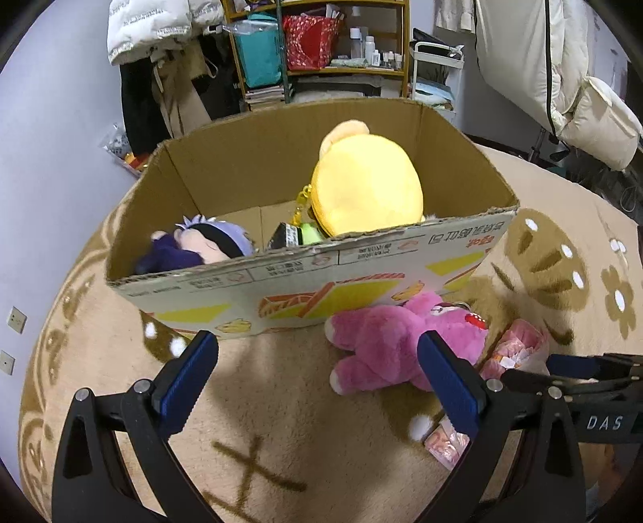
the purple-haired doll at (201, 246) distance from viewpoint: 16 centimetres
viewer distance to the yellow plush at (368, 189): 15 centimetres
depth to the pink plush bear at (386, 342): 14 centimetres
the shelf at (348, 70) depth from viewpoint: 76 centimetres
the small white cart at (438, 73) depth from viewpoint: 80 centimetres
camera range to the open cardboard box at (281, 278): 12 centimetres
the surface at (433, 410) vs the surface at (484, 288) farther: The surface at (484, 288)
